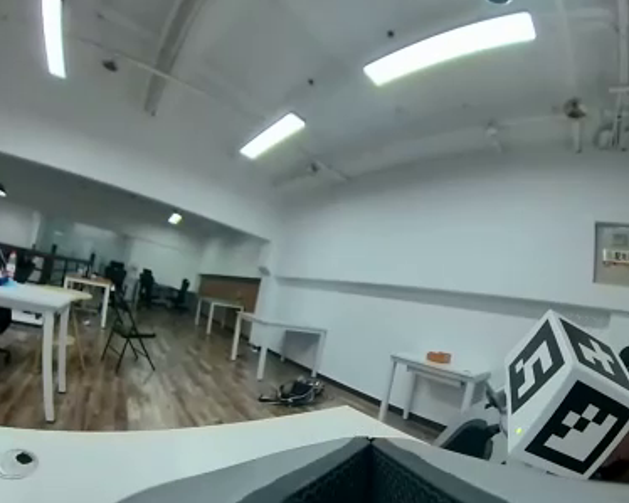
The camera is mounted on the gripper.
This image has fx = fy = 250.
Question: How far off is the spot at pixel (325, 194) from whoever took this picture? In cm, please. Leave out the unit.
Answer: 434.9

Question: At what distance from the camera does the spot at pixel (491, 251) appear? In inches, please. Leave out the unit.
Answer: 82.5

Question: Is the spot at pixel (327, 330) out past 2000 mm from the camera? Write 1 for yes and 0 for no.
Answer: 1

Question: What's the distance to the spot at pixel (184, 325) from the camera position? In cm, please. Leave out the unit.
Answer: 535.9

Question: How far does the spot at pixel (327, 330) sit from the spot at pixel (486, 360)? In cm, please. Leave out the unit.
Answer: 216.7

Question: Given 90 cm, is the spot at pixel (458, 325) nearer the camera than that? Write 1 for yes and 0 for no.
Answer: 0

